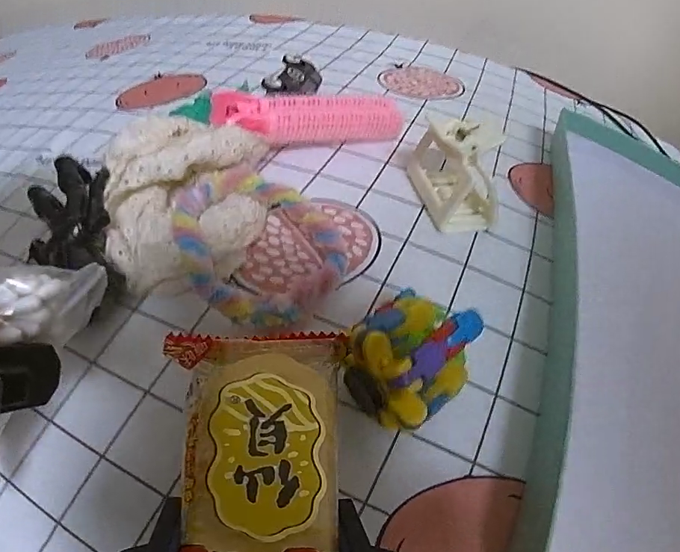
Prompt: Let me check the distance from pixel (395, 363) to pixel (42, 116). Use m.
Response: About 0.357 metres.

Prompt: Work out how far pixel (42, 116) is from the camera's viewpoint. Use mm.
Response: About 314 millimetres.

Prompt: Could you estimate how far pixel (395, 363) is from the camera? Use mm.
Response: About 129 millimetres.

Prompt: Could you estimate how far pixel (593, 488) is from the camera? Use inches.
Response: About 5.4 inches.

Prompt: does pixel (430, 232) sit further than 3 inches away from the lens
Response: Yes.

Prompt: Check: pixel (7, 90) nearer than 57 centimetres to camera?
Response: Yes.

